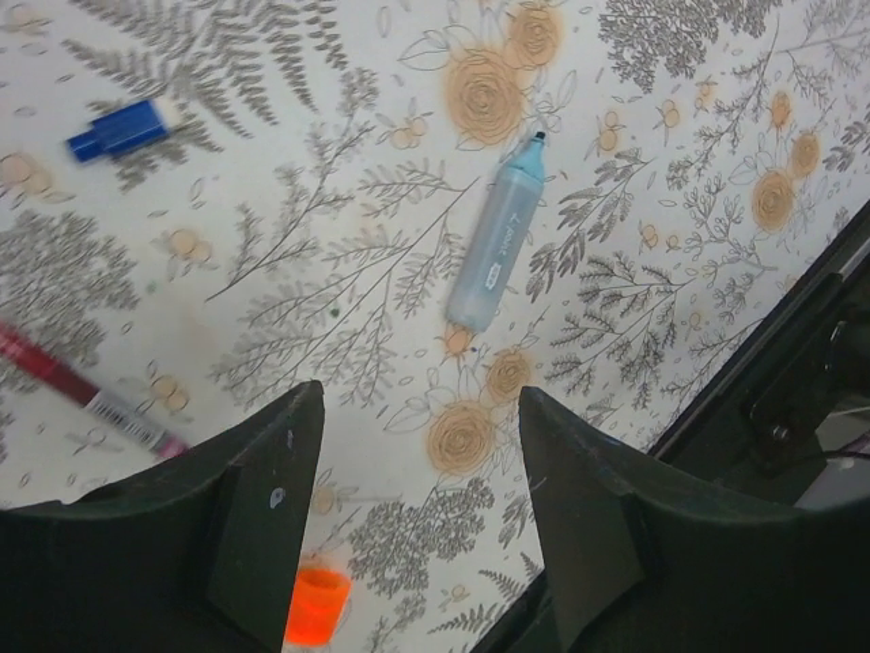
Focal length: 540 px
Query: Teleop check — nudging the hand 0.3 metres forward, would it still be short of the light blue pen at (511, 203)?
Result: No
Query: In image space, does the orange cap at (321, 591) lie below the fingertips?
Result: Yes
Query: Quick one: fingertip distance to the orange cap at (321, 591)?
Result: 0.155 metres
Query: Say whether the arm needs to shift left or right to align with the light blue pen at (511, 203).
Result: Right
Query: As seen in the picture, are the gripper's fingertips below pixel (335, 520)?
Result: No
